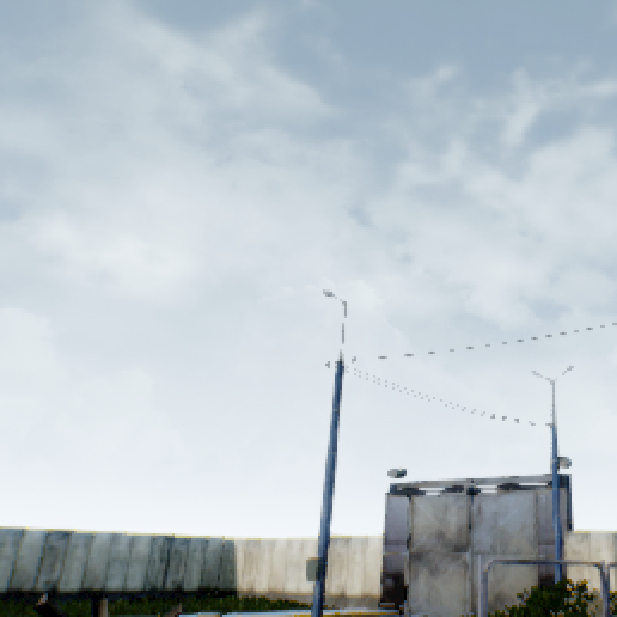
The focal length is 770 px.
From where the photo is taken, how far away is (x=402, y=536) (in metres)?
42.5

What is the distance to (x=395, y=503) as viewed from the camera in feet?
142

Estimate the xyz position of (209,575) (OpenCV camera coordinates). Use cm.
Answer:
(-496, 1537, 5045)

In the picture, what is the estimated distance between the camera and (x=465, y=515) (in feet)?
131

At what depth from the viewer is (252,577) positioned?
49959 millimetres

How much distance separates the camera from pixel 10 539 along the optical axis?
142ft

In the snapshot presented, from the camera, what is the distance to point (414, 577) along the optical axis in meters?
41.4

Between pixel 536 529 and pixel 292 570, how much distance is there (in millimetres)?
16278

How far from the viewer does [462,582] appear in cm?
3925

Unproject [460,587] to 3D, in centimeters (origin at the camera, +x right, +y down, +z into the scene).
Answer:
(793, 1353, 3928)

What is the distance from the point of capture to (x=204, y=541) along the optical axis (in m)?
50.5

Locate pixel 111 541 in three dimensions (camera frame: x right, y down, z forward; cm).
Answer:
(-967, 1208, 4666)

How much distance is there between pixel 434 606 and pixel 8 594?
2035 centimetres

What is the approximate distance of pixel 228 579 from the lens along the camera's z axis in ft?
168
